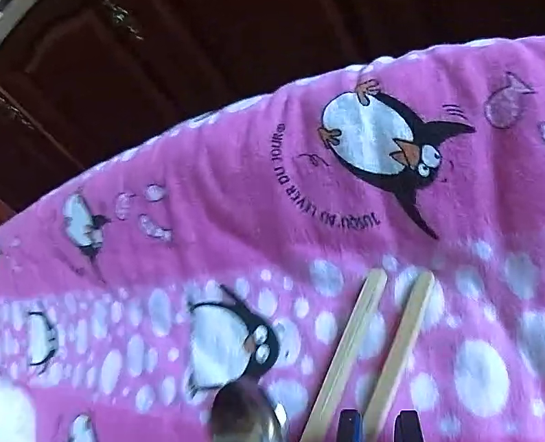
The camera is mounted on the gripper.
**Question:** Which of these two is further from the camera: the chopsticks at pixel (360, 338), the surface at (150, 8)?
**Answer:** the surface at (150, 8)

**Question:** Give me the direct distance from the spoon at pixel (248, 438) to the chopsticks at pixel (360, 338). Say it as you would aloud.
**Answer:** five centimetres

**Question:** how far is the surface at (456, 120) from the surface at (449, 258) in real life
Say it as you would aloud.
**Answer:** five centimetres

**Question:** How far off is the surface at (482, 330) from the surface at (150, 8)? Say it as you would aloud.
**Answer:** seventy-eight centimetres

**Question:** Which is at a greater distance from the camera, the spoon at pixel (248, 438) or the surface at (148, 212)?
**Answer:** the surface at (148, 212)

